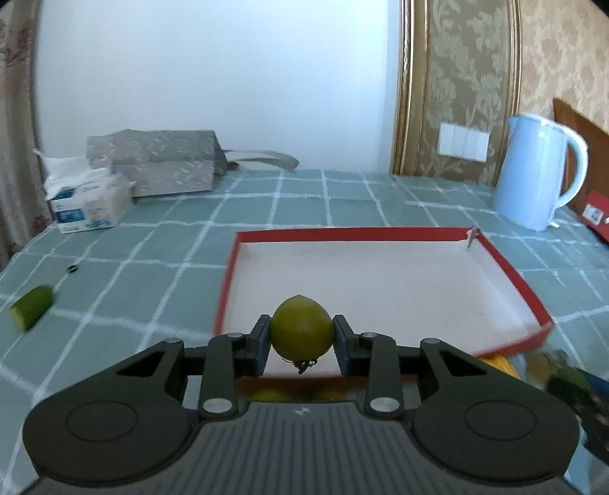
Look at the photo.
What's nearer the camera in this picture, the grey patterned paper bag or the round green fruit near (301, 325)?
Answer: The round green fruit.
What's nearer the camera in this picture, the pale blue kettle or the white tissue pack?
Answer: The white tissue pack.
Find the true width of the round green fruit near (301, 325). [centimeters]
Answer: 3.2 cm.
